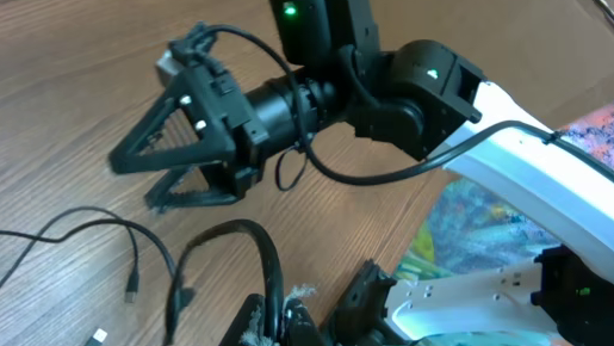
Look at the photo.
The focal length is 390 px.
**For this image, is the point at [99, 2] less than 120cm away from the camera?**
Yes

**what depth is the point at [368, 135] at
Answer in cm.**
31.0cm

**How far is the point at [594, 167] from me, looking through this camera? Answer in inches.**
11.9in

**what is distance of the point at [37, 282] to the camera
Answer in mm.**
462mm

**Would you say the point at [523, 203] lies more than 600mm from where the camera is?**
No

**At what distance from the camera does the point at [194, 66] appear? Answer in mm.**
263mm

